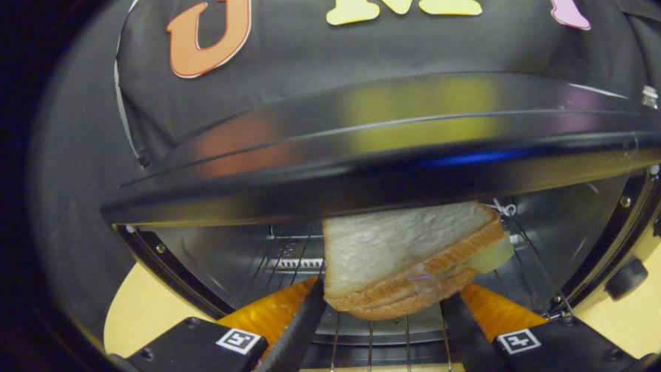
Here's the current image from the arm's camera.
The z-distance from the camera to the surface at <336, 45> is 42.9 cm.
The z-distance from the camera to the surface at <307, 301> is 11.5 cm.
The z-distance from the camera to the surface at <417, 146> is 4.3 cm.
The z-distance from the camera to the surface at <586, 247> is 6.6 cm.
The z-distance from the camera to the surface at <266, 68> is 47.0 cm.
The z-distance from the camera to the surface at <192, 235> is 14.2 cm.
